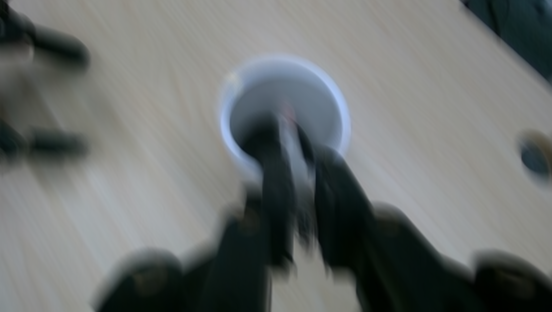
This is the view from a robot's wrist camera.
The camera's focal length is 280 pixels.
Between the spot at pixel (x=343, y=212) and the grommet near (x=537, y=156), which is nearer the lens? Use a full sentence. Comparing the grommet near (x=537, y=156) and the spot at pixel (x=343, y=212), the smaller distance from the camera belongs to the spot at pixel (x=343, y=212).
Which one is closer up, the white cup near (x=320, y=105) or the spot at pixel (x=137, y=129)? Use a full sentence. Of the white cup near (x=320, y=105) and the spot at pixel (x=137, y=129), the camera is closer to the white cup near (x=320, y=105).
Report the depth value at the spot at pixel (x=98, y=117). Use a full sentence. The distance from the camera to the spot at pixel (x=98, y=117) is 27.2 cm.
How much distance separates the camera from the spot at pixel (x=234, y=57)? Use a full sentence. The z-distance from the camera to the spot at pixel (x=234, y=57) is 30.5 cm.
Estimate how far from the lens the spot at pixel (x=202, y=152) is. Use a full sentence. Looking through the camera, the spot at pixel (x=202, y=152) is about 27.1 cm away.
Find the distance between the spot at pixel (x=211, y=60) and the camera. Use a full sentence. The camera is separated from the spot at pixel (x=211, y=60) by 30.1 cm.
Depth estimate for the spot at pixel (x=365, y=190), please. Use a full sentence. Measured from the camera, the spot at pixel (x=365, y=190) is 27.5 cm away.
